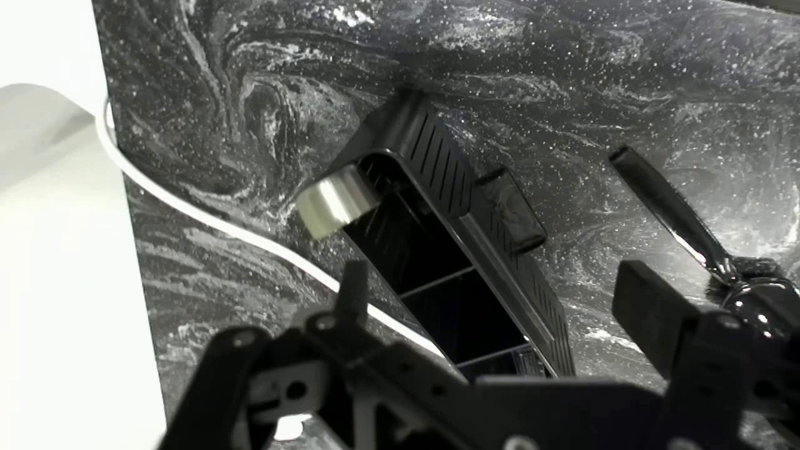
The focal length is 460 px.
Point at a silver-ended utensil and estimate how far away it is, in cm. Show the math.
Position in the image: (337, 200)
Edge pixels: (302, 220), (366, 183)
Size in the image = √((366 − 302)² + (220 − 183)²) = 74 px
Physical size ≈ 4.0 cm
Distance from the camera = focal length × physical size / size in the image = 460 × 4.0 / 74 = 24.9 cm
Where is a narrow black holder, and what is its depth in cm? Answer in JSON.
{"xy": [544, 294], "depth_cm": 37.4}
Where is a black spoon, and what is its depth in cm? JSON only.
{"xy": [669, 209], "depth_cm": 34.8}
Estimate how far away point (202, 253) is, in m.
0.456
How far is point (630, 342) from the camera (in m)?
0.429
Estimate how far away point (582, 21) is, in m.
0.298
